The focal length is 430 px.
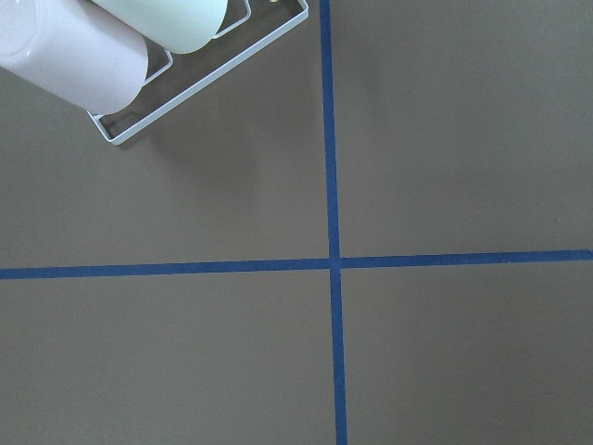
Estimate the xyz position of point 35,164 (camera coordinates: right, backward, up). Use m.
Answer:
(-0.249, -0.411, 0.058)

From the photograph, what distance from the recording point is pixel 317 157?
0.402 meters

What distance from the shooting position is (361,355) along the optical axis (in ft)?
1.282

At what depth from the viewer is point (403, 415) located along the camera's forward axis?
386 millimetres

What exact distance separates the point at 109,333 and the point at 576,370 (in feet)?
1.395

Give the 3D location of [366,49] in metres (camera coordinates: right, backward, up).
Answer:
(0.065, -0.406, 0.165)

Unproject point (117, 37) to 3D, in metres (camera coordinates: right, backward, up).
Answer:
(-0.122, -0.292, 0.127)

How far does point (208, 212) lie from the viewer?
0.402 m

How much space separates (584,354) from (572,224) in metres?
0.117

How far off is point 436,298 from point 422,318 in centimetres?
2.3

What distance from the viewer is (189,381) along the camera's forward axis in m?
0.395

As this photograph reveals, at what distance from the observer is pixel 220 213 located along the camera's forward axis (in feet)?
1.319

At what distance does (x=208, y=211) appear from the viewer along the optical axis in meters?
0.402

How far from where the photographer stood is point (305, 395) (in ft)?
1.280

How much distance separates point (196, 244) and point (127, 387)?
146 millimetres

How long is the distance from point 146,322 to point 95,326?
48 millimetres

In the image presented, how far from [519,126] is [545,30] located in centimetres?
9.6

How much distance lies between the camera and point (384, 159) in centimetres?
39.9
